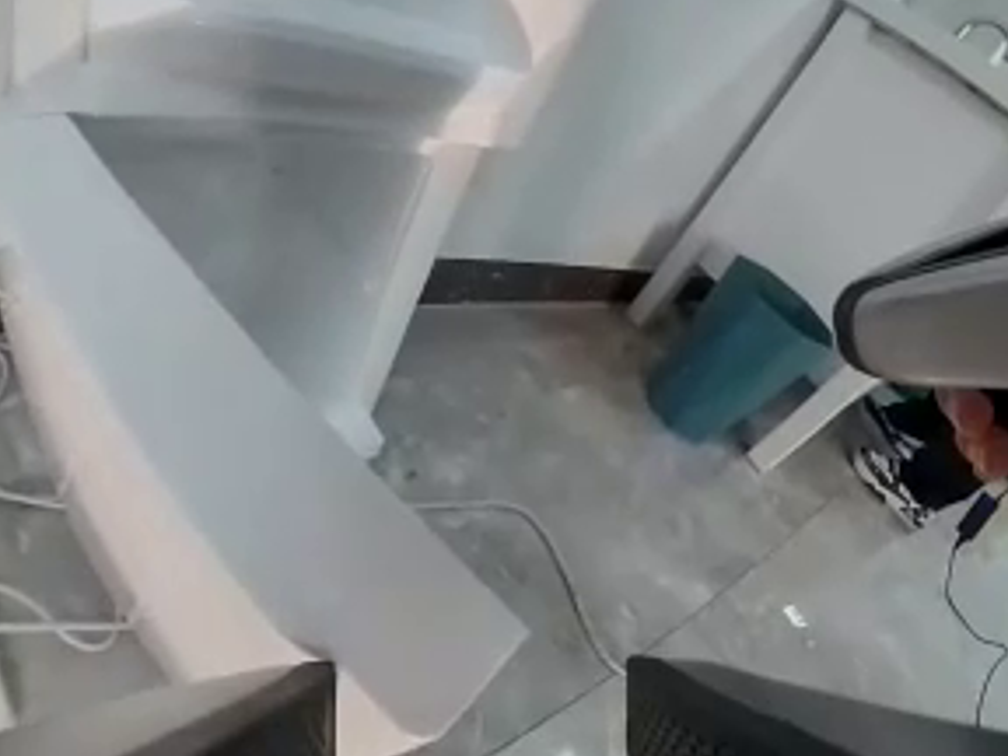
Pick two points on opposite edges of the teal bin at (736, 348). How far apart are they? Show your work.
True span ~ 19.2 cm
Edge pixels: (688, 324), (777, 398)
Span in the image = sqrt((777 - 688)**2 + (398 - 324)**2) = 116 px
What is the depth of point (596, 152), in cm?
76.7
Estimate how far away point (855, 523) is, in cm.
102.3
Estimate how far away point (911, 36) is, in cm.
61.0
